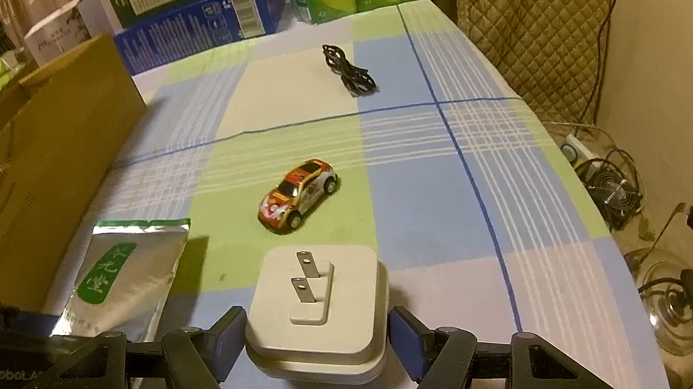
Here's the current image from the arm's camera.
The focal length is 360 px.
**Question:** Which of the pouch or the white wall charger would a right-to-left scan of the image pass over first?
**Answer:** The white wall charger

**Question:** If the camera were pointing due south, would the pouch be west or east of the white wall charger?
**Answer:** East

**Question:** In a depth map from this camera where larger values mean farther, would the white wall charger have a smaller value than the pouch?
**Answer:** Yes

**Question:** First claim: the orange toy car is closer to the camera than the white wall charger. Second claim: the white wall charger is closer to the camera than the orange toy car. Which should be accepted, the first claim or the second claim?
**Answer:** The second claim

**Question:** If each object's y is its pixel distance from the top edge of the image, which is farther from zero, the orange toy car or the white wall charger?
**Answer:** The white wall charger

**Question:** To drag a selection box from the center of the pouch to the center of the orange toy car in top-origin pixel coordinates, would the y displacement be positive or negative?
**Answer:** Negative

